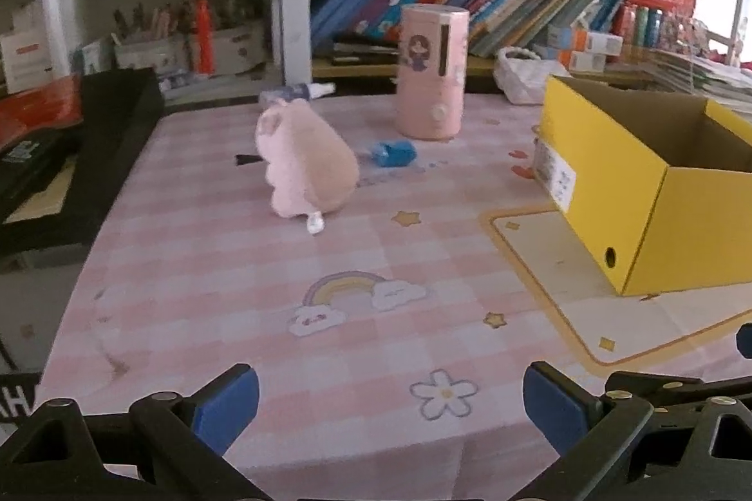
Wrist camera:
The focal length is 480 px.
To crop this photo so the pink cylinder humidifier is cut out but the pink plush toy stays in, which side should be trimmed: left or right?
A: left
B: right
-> B
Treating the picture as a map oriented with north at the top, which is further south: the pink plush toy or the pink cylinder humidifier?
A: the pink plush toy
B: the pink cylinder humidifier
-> A
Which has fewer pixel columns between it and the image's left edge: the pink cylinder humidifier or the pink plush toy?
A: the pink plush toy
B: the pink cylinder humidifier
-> A
